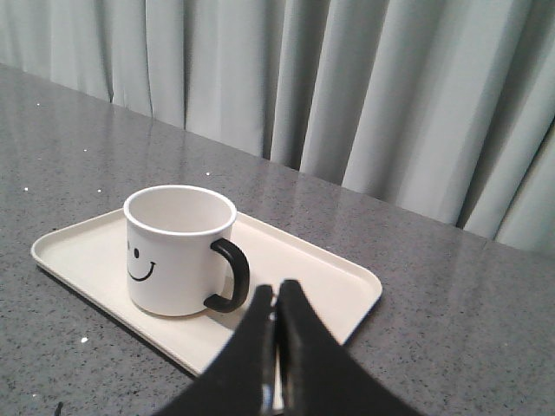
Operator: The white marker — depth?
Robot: no white marker in view
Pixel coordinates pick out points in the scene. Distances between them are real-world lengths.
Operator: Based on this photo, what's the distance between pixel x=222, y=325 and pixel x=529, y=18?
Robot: 521 mm
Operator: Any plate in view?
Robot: yes
